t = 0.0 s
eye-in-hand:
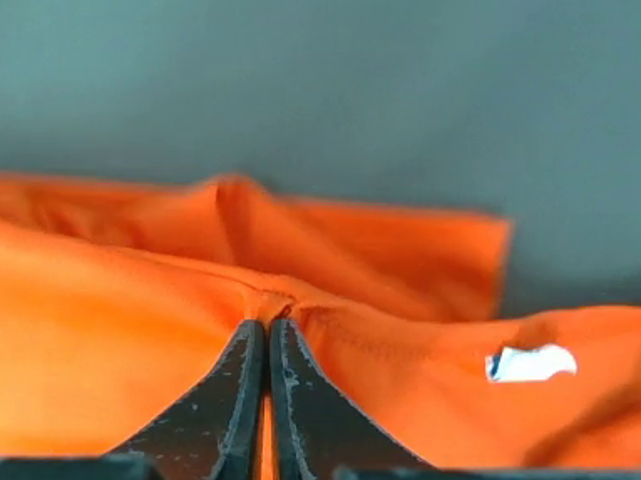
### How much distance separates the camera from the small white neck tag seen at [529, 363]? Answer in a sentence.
The depth of the small white neck tag seen at [529, 363] is 21.8 centimeters.

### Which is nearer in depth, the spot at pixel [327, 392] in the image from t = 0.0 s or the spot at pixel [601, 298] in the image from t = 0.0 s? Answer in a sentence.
The spot at pixel [327, 392] in the image from t = 0.0 s and the spot at pixel [601, 298] in the image from t = 0.0 s differ in depth, and the closer of them is the spot at pixel [327, 392] in the image from t = 0.0 s.

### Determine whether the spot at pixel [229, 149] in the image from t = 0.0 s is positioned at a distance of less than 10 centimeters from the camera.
Nope

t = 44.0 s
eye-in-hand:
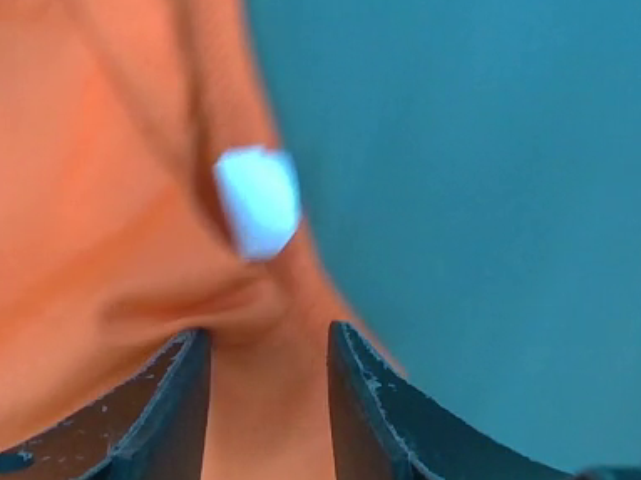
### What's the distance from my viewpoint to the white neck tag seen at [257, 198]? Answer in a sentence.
The photo places the white neck tag seen at [257, 198] at a depth of 16.3 centimeters.

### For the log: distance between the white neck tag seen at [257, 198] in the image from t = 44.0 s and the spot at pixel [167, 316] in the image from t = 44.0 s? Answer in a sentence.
The Euclidean distance from the white neck tag seen at [257, 198] in the image from t = 44.0 s to the spot at pixel [167, 316] in the image from t = 44.0 s measures 3.6 centimeters.

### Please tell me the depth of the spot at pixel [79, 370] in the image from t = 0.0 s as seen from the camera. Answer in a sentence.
The distance from the camera to the spot at pixel [79, 370] in the image from t = 0.0 s is 21.4 centimeters.

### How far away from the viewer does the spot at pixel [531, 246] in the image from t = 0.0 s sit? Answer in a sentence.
The distance between the lens and the spot at pixel [531, 246] in the image from t = 0.0 s is 22.9 centimeters.

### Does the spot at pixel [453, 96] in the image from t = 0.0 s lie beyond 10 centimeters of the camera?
Yep

